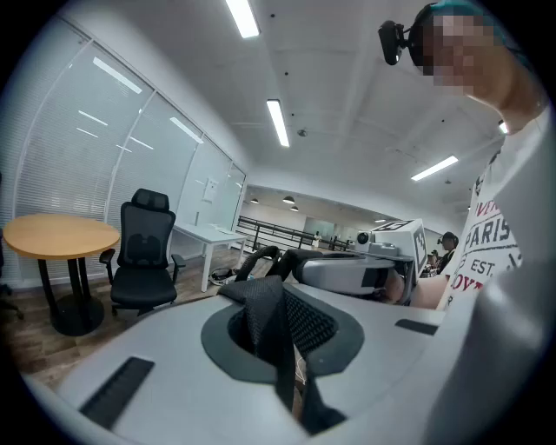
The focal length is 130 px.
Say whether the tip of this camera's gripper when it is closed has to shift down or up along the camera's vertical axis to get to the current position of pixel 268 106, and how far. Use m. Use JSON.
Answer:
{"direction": "up", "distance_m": 1.791}

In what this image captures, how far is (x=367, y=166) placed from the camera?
2.992m

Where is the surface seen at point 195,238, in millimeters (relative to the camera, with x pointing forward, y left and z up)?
(1538, 1076, -227)

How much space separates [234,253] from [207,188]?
184.4 centimetres

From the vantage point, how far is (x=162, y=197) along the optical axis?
0.967 metres

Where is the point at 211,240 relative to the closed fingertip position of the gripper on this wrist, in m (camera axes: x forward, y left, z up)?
(1.395, 0.833, -0.183)

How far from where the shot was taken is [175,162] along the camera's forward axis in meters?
1.560

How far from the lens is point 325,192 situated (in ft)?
10.752

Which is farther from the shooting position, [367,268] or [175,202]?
[175,202]

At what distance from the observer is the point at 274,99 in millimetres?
1474

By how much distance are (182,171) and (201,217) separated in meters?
1.007

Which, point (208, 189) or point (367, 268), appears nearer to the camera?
point (367, 268)

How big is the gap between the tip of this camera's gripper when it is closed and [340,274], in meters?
0.052

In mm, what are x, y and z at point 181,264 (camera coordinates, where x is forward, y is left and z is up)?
(845, 747, -334)

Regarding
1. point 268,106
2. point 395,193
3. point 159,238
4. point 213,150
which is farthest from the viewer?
point 395,193

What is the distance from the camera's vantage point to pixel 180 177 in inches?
67.34

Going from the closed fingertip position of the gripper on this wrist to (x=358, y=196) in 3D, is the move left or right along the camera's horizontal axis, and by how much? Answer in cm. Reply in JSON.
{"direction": "right", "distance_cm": 206.4}

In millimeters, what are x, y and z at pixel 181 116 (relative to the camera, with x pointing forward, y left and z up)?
(1340, 1418, 1523)

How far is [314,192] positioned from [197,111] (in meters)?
3.045

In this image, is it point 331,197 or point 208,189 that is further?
point 331,197

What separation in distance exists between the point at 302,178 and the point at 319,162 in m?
0.632

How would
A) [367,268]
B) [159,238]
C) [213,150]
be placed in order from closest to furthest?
[367,268] < [159,238] < [213,150]

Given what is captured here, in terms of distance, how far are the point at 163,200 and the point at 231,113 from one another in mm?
2428

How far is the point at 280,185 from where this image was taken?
354.6cm

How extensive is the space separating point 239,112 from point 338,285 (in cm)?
319.8

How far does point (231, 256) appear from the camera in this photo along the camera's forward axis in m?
3.090

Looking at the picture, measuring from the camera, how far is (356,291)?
0.115 meters
